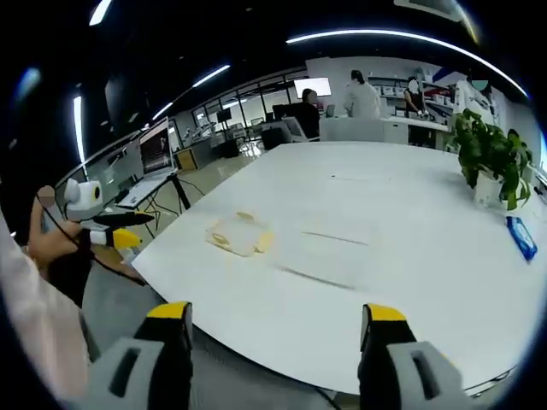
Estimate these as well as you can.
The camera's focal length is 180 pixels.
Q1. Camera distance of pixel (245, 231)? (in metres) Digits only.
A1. 0.45

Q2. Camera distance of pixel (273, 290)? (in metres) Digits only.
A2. 0.29

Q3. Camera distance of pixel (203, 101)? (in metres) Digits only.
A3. 4.69

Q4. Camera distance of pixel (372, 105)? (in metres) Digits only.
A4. 1.70

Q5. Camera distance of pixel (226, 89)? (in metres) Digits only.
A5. 4.45

